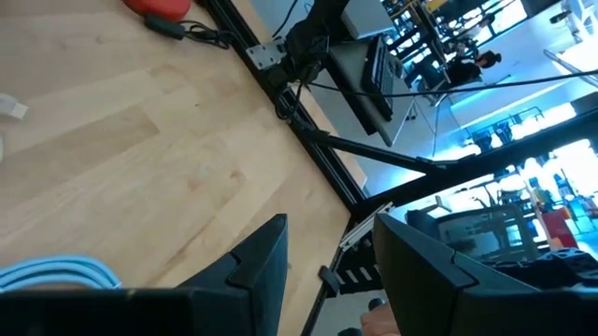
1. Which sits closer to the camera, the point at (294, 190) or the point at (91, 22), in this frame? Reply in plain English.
Comparing the point at (294, 190) and the point at (91, 22), the smaller distance from the camera belongs to the point at (91, 22).
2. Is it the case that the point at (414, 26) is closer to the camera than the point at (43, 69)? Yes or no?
No.
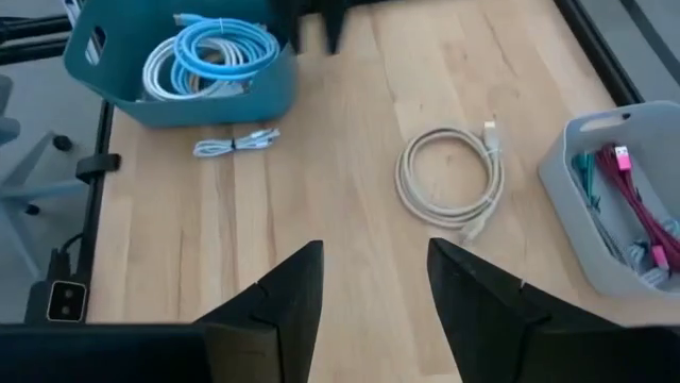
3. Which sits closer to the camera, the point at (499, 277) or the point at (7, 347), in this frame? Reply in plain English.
Comparing the point at (499, 277) and the point at (7, 347), the smaller distance from the camera belongs to the point at (7, 347).
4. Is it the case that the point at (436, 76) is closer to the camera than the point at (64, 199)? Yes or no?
Yes.
